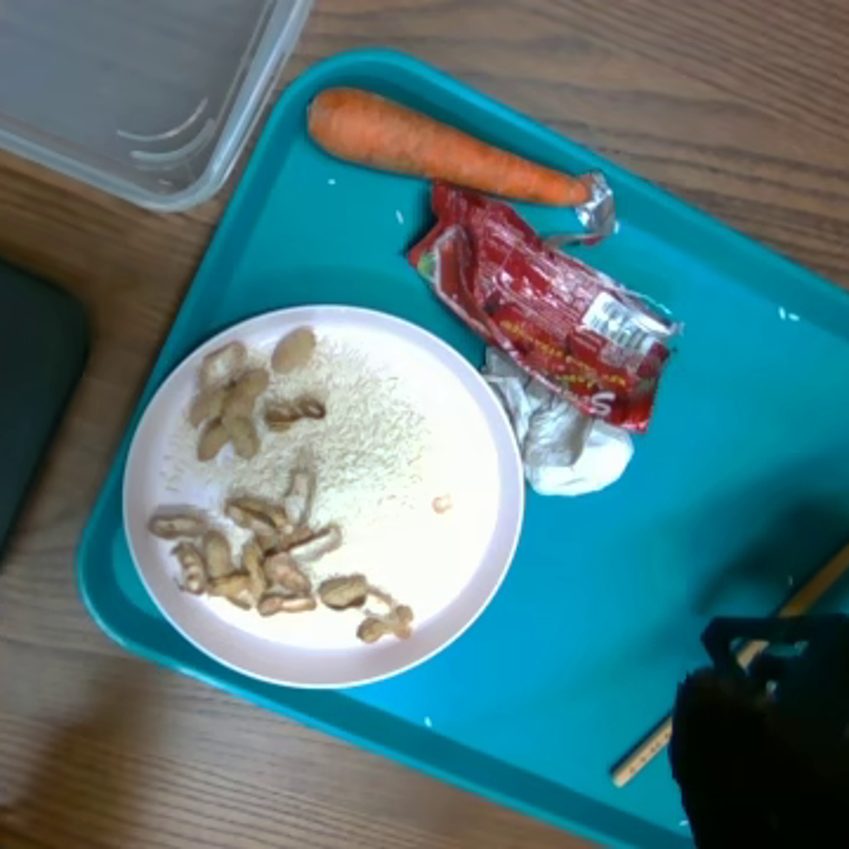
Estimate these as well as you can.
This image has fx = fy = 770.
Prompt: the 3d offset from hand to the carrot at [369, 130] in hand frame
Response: Estimate: 2.4 centimeters right, 4.3 centimeters up and 26.9 centimeters forward.

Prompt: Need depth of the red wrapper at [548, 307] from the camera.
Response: Looks like 34.6 centimeters.

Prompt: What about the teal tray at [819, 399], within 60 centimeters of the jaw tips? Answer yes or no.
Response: Yes.

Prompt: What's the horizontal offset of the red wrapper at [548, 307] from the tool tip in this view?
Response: My estimate is 10.7 centimeters right.

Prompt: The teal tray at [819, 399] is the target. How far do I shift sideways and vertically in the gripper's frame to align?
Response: The in-plane displacement from the gripper axis to the teal tray at [819, 399] amounts to 25.3 centimeters right and 8.2 centimeters down.

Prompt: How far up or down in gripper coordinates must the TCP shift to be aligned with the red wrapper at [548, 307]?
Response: The up/down offset of the red wrapper at [548, 307] from the tool axis, in the end effector's frame, is 3.2 centimeters down.

